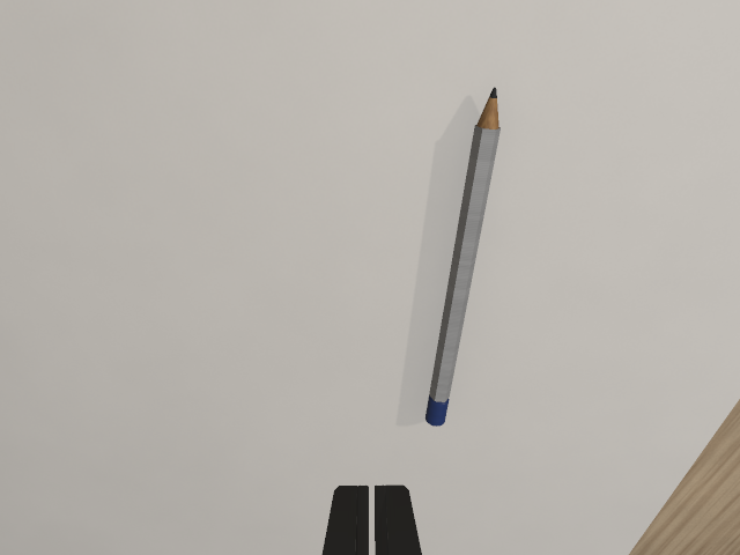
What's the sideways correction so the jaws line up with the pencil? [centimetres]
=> right by 3.0
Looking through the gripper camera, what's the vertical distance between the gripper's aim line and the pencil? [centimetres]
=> up by 0.7
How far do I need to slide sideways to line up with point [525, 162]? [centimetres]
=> right by 4.7
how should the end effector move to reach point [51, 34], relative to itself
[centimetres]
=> left by 9.0 / up by 7.0 / forward by 10.0
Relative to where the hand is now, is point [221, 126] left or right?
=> left
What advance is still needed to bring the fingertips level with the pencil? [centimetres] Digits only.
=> 8.7
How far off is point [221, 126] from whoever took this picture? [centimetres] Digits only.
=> 16.9
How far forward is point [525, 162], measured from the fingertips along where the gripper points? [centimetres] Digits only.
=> 9.2
